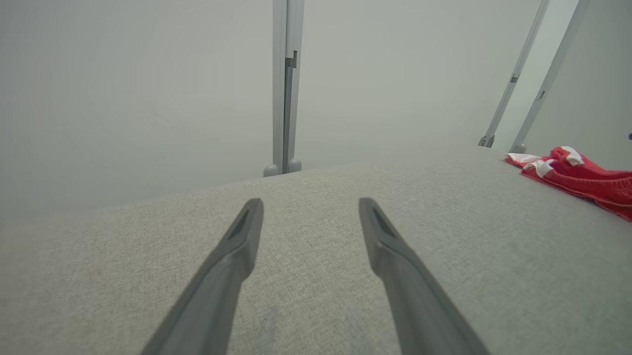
| pixel of the grey post | (284, 88) |
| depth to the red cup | not visible |
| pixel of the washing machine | can't see any washing machine |
